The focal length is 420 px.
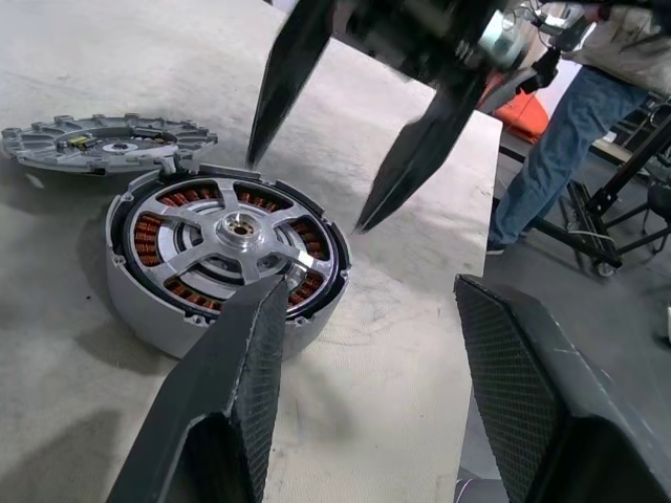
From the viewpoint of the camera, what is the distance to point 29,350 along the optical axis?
0.13 m

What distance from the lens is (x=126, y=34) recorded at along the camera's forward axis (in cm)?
33.1

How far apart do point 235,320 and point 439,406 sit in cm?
13.1

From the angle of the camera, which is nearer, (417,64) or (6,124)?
(417,64)

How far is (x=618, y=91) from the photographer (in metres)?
1.08

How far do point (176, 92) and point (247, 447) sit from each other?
0.956 feet

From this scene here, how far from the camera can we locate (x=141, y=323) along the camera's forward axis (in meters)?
0.14

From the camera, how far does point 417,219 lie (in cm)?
29.0

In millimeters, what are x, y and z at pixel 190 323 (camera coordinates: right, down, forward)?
(-47, 22, 130)

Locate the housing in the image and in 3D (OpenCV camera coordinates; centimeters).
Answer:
(141, 305), at (-6.5, 1.7, 13.5)

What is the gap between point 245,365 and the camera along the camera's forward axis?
66 mm

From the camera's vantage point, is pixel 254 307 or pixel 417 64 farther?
pixel 417 64

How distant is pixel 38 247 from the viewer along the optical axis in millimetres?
160

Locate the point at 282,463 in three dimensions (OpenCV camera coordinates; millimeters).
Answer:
(-19, 70, 136)

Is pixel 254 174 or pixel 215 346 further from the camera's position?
pixel 254 174

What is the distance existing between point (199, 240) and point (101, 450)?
76mm

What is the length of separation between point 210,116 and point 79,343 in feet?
0.65

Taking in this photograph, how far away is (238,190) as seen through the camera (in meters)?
0.19
